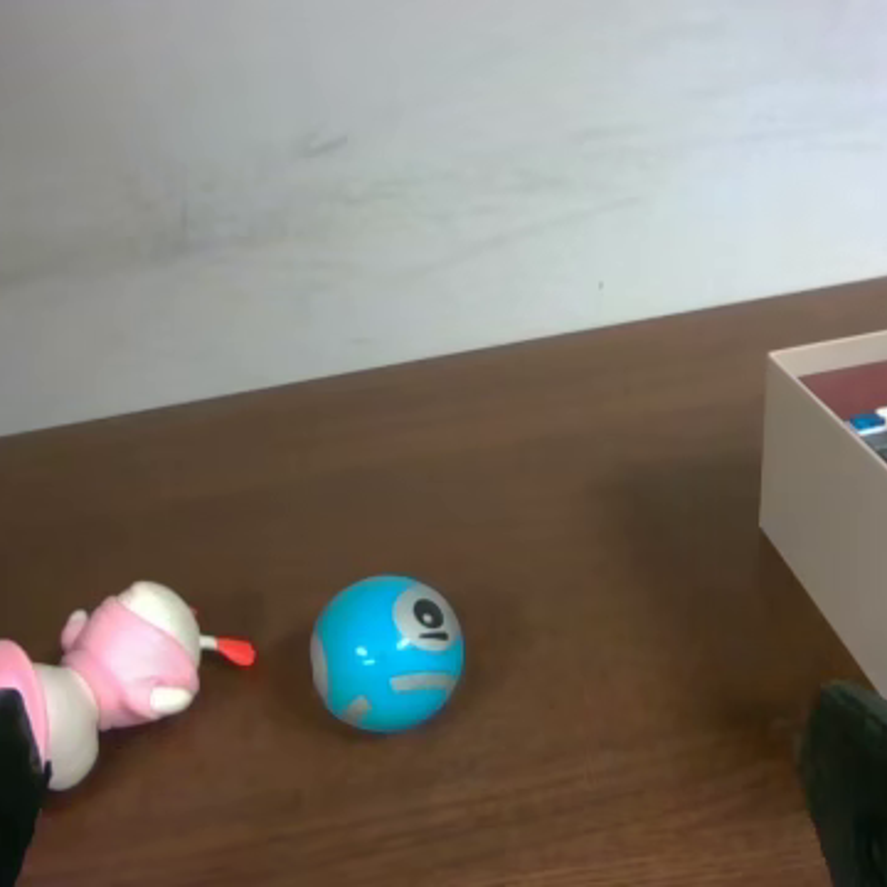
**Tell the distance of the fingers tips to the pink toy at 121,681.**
Around 26.4 cm, I'd say.

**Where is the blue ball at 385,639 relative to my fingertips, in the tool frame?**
Shift 1.5 cm left, 11.7 cm down and 15.7 cm forward.

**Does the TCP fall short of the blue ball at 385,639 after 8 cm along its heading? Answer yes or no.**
yes

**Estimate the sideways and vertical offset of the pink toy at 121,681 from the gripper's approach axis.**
The sideways and vertical offset from the gripper's axis to the pink toy at 121,681 is 12.3 cm left and 15.4 cm down.

